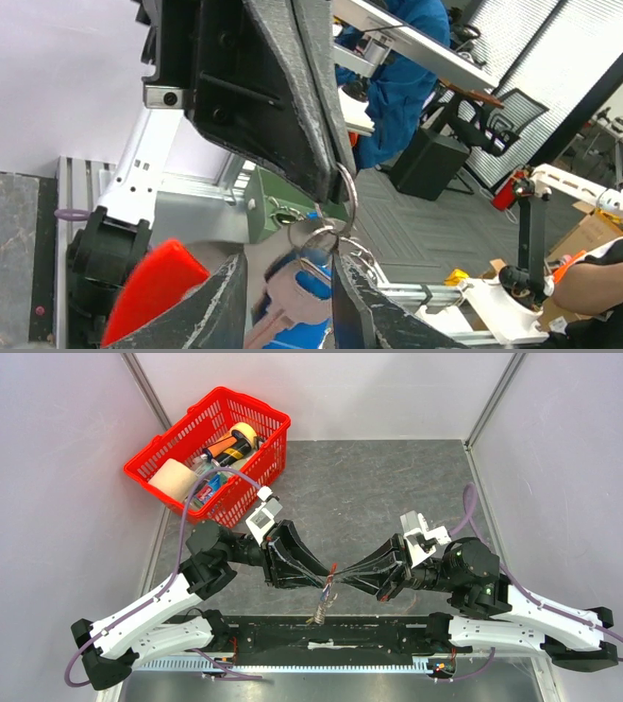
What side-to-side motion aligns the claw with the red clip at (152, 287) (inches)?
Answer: 1.6 inches left.
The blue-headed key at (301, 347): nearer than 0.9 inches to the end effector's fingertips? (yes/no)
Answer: No.
